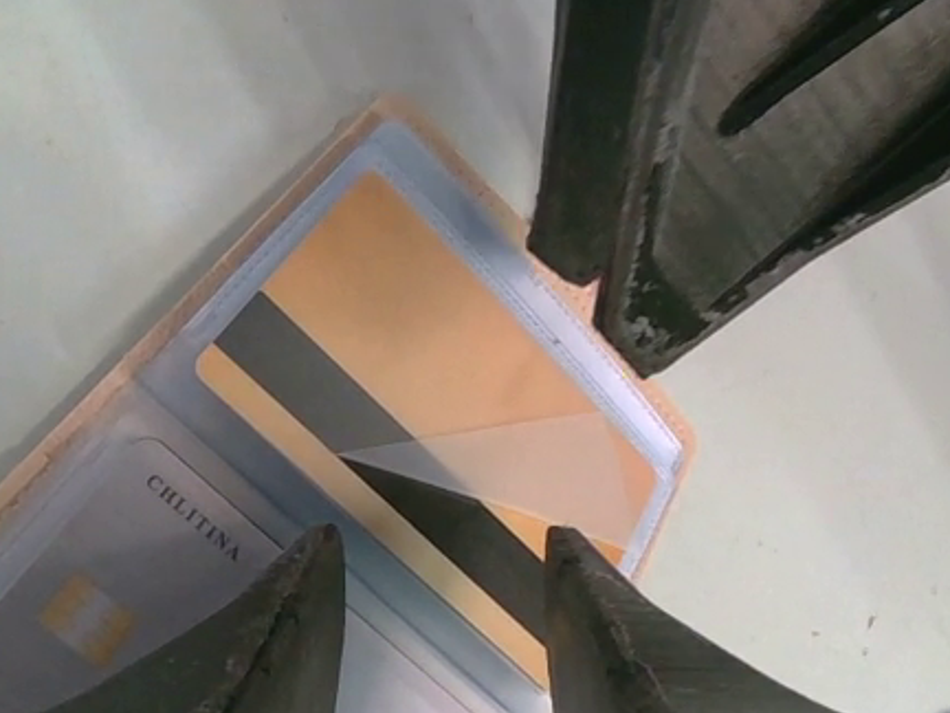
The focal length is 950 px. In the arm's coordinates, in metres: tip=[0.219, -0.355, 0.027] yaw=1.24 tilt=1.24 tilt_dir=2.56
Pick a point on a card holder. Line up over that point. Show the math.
Card holder: at (379, 388)
Where the gripper would land: (390, 559)
Offset right in the picture ≈ -0.005 m
Offset up in the picture ≈ 0.029 m
Picture right, in the arm's axes = (cos(yaw), sin(yaw)) = (cos(1.24), sin(1.24)) = (0.325, 0.946)
Picture up, in the arm's axes = (-sin(yaw), cos(yaw)) = (-0.946, 0.325)
Move = offset right · picture right + offset up · picture up = -0.005 · (0.325, 0.946) + 0.029 · (-0.946, 0.325) = (-0.029, 0.005) m
Goal = tip + move = (0.219, -0.355) + (-0.029, 0.005) = (0.190, -0.350) m
Length of the move = √((-0.029)² + 0.005²) = 0.029 m
Lined up already (within 0.02 m)? 0.029 ≥ 0.02, so no
